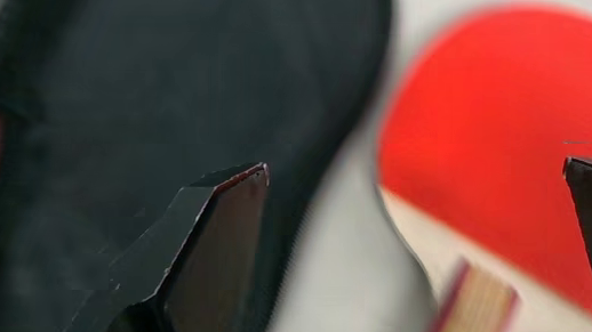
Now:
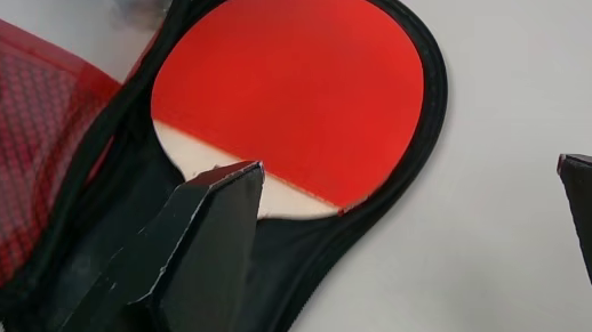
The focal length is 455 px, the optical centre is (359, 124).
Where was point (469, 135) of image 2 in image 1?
[407, 12]
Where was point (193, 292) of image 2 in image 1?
on the gripper
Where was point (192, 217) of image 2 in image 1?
on the gripper
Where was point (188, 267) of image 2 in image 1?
on the gripper
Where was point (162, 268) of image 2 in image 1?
on the gripper
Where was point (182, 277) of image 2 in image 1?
on the gripper
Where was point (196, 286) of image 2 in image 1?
on the gripper
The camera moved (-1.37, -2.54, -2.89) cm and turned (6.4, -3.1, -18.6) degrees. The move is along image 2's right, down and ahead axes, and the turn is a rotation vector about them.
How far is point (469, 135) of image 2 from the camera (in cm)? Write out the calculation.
Match in image 1: (407, 12)
Lens distortion: small
Without the rotation = (407, 12) rotated by (-6.4, 3.1, 18.6) degrees = (455, 88)
Parallax in y = 88 - 135 = -47 px
Pixels from centre = 88 - 124 = -36 px
Depth = (focal length * move down - pixels from centre * move ahead) / parallax = (455 * (-2.54) - (-36) * (-2.89)) / (-47) = (-1155.7 - 104.04) / (-47) = -1259.74 / (-47) = 26.8 cm
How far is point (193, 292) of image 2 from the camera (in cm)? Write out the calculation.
Match in image 1: it moves with the camera, so can't triangulate
Estimated depth: about 6.5 cm
